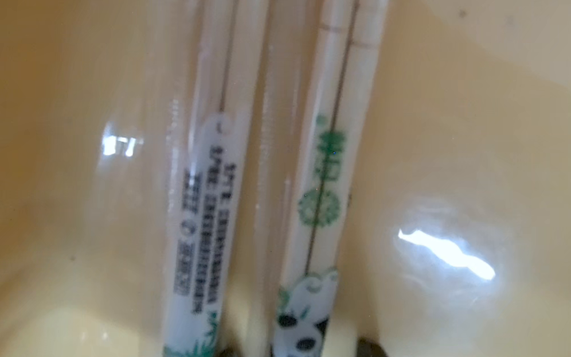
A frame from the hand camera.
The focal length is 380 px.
What's the range from the camera to the paired disposable chopsticks near (333, 120)? Roughly is fine.
Answer: It's about 70 millimetres away.
What's the range from the camera to the spot at (268, 287)? Roughly is fine.
Answer: It's about 91 millimetres away.
What's the range from the camera to the spot at (336, 354)? Roughly is fine.
Answer: It's about 99 millimetres away.
What's the range from the camera to the spot at (450, 153)? Roughly is fine.
Answer: It's about 72 millimetres away.
